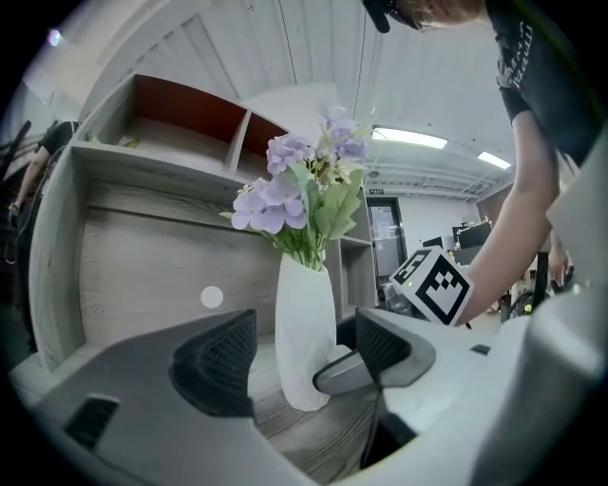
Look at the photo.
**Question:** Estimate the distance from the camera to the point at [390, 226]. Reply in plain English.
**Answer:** I'd say 3.31 m.

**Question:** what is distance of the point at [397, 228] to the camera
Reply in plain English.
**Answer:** Roughly 3.26 m from the viewpoint.

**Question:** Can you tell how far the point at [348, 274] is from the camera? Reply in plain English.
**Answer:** It's about 0.66 m away.

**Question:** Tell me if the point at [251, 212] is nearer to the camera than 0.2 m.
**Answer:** yes

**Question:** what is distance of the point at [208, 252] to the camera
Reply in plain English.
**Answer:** Approximately 0.29 m.

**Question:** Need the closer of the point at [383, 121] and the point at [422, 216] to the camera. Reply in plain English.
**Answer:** The point at [383, 121] is nearer.

